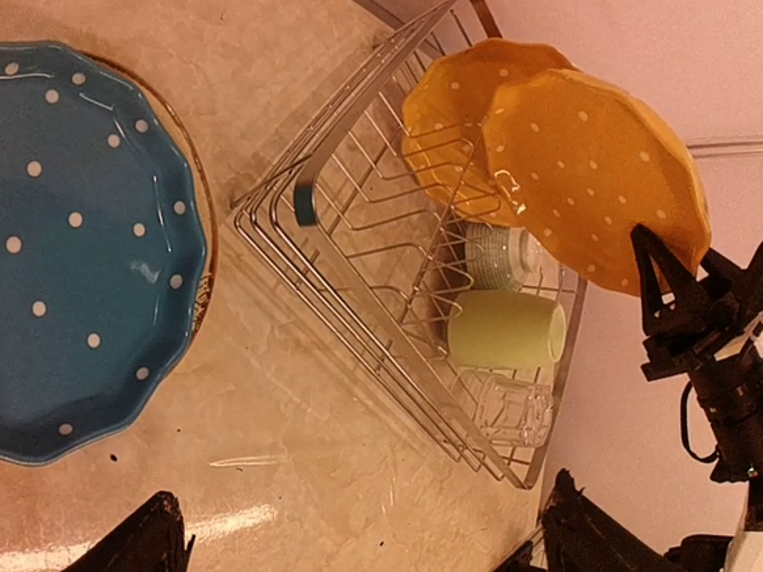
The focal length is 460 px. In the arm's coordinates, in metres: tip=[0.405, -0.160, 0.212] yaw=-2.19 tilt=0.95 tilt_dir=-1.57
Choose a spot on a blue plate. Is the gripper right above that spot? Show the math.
Blue plate: pixel (71, 245)
Going straight down, the gripper lands at: (113, 402)
Error right in the picture ≈ -0.018 m
Error up in the picture ≈ 0.077 m
Picture right, in the arm's axes = (cos(yaw), sin(yaw)) = (cos(-2.19), sin(-2.19)) = (-0.580, -0.814)
Picture up, in the arm's axes = (-sin(yaw), cos(yaw)) = (0.814, -0.580)
Move = error right × picture right + error up × picture up = -0.018 × (-0.580, -0.814) + 0.077 × (0.814, -0.580) = (0.073, -0.030) m
Goal = tip + move = (0.405, -0.160) + (0.073, -0.030) = (0.478, -0.190) m
Distance to move = √(0.073² + (-0.030)²) = 0.079 m
Lined up (within 0.02 m)? 0.079 ≥ 0.02, so no
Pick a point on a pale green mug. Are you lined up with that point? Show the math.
Pale green mug: pixel (500, 328)
Going straight down, the gripper lands at: (113, 402)
Error right in the picture ≈ 0.329 m
Error up in the picture ≈ 0.019 m
Picture right, in the arm's axes = (cos(yaw), sin(yaw)) = (cos(-2.19), sin(-2.19)) = (-0.580, -0.814)
Picture up, in the arm's axes = (-sin(yaw), cos(yaw)) = (0.814, -0.580)
Move = error right × picture right + error up × picture up = 0.329 × (-0.580, -0.814) + 0.019 × (0.814, -0.580) = (-0.175, -0.279) m
Goal = tip + move = (0.405, -0.160) + (-0.175, -0.279) = (0.230, -0.439) m
Distance to move = √((-0.175)² + (-0.279)²) = 0.329 m
Lined up (within 0.02 m)? 0.329 ≥ 0.02, so no
